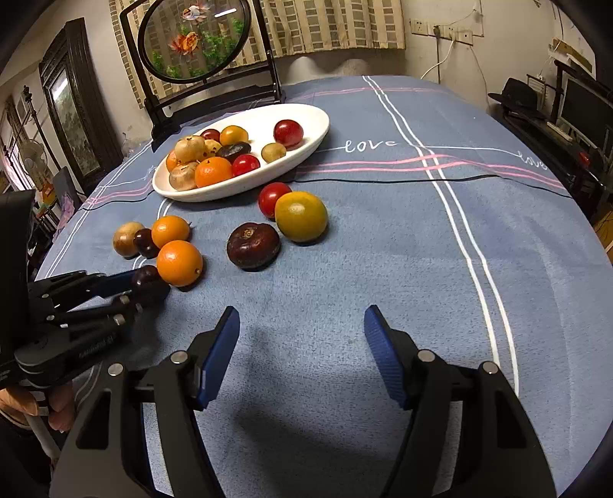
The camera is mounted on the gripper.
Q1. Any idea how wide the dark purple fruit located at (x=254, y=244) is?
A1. about 4.1 centimetres

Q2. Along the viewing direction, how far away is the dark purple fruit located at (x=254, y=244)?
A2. about 16.4 centimetres

